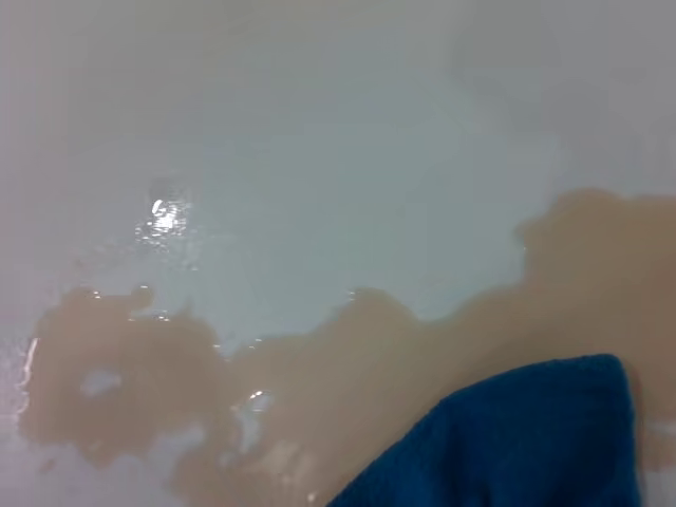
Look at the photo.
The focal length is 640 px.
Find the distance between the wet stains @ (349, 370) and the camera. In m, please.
Approximately 0.232 m

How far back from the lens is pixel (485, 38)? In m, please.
Approximately 0.248 m

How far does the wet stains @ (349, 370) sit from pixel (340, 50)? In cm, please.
Approximately 13.0 cm

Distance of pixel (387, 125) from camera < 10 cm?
No

